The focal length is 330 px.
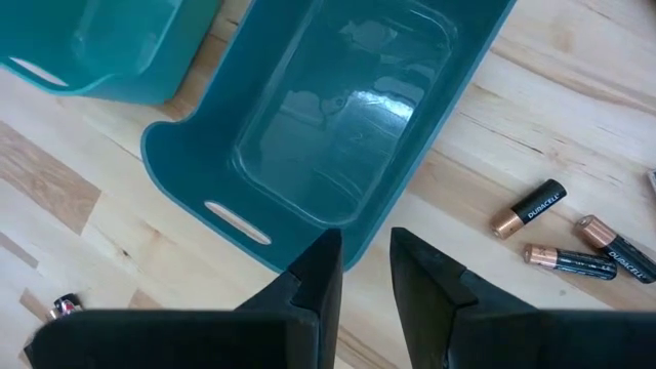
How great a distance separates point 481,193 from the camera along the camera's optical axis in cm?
22.7

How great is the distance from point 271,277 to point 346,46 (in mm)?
183

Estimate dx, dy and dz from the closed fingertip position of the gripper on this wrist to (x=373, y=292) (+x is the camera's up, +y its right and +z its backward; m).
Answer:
(-0.058, 0.020, -0.131)

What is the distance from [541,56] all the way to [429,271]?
21.5cm

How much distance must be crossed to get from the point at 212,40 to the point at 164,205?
14.2cm

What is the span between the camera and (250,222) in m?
0.204

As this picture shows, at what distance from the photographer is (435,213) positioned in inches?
9.16

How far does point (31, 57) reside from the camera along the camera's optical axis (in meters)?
0.247

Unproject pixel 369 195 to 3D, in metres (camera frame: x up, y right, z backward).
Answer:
(-0.006, 0.027, -0.237)

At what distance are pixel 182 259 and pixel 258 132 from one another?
0.403ft

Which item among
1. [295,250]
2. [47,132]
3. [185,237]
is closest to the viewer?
[295,250]

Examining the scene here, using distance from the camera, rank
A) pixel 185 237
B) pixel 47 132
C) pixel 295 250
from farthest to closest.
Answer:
pixel 47 132, pixel 185 237, pixel 295 250

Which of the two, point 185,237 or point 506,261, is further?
point 185,237

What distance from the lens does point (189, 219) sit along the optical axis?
0.273 m

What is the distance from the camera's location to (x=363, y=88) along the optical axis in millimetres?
241

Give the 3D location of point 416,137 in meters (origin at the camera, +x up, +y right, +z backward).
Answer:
(0.032, 0.055, -0.213)

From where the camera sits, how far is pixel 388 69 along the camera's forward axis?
0.777 ft

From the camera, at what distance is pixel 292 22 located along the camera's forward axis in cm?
24.1

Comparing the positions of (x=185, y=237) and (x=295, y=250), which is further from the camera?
(x=185, y=237)

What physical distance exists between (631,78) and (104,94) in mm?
340

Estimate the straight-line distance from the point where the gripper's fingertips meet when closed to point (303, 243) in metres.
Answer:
0.108

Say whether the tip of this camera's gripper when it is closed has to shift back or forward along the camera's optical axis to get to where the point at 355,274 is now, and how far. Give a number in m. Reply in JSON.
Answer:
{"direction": "forward", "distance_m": 0.134}

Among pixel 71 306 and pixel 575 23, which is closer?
pixel 575 23

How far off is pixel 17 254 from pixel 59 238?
5.1cm

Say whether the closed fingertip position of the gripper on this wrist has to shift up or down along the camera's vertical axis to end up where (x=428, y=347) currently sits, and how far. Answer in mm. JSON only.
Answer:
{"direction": "down", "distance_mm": 18}

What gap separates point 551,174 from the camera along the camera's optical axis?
8.57 inches

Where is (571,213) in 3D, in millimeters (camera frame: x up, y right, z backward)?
(-17, 156, -215)
